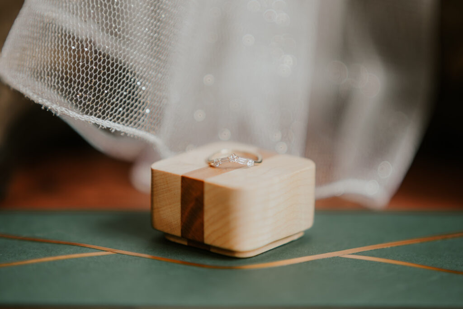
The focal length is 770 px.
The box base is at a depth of 27.1 centimeters.
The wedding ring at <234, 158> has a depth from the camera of 28.4 centimeters.
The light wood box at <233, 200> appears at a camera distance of 26.0 centimeters.
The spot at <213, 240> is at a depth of 27.0 centimeters.
